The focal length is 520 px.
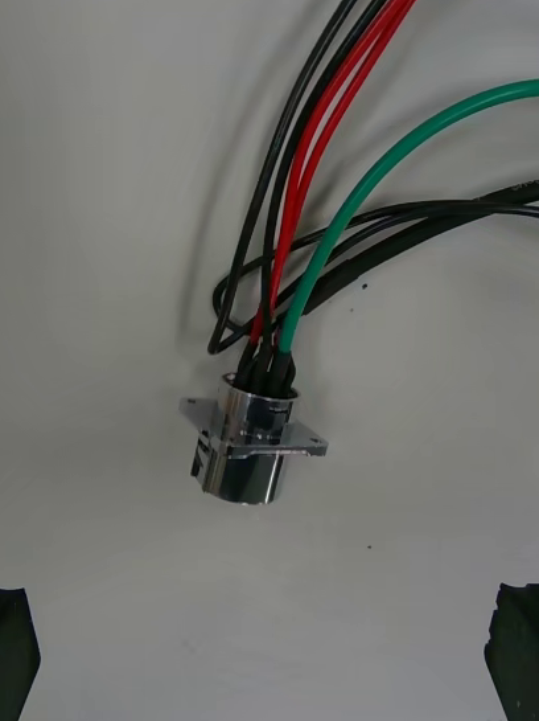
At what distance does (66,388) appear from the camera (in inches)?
5.77

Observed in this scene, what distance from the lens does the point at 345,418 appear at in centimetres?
15.2

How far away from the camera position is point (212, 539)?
17.8cm

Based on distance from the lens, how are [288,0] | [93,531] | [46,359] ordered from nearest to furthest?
[288,0] < [46,359] < [93,531]

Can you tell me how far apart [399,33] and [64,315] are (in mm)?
100

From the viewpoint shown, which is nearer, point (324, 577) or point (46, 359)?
point (46, 359)

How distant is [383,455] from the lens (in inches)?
6.30

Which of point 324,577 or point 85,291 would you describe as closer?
point 85,291

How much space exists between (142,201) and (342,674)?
0.725 feet

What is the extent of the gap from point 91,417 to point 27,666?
0.070 metres

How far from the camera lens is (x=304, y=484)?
0.165 metres

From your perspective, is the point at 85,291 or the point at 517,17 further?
the point at 85,291

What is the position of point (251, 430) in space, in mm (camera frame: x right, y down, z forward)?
(-5, 19, 141)

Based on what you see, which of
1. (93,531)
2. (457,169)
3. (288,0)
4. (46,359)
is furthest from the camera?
(93,531)

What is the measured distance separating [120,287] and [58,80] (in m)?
0.046

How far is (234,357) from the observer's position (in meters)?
0.145

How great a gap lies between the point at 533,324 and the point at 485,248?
0.027m

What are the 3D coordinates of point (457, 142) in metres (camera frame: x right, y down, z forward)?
(0.041, -0.048, 0.114)

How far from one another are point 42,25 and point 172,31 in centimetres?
2.4

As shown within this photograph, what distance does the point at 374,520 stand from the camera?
175 mm

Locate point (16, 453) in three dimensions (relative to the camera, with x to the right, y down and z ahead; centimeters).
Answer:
(-7.8, 2.9, 15.9)

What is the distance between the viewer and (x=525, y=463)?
163 millimetres

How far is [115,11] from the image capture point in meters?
0.097
